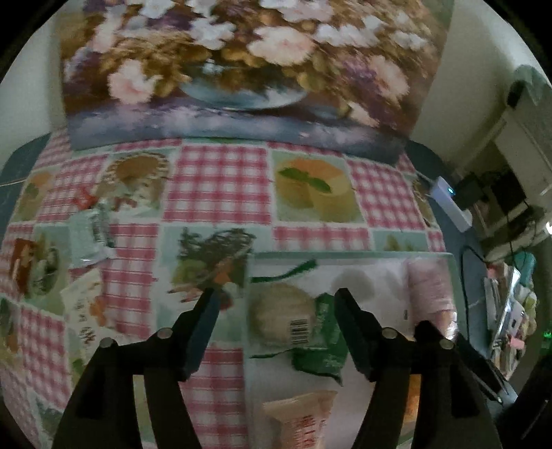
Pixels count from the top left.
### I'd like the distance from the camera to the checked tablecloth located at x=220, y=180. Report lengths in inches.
9.6

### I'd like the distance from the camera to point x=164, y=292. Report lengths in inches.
7.0

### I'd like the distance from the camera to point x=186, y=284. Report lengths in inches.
7.4

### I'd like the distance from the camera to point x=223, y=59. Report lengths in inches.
7.3

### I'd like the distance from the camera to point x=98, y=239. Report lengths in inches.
6.3

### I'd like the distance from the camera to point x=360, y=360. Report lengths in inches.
2.8

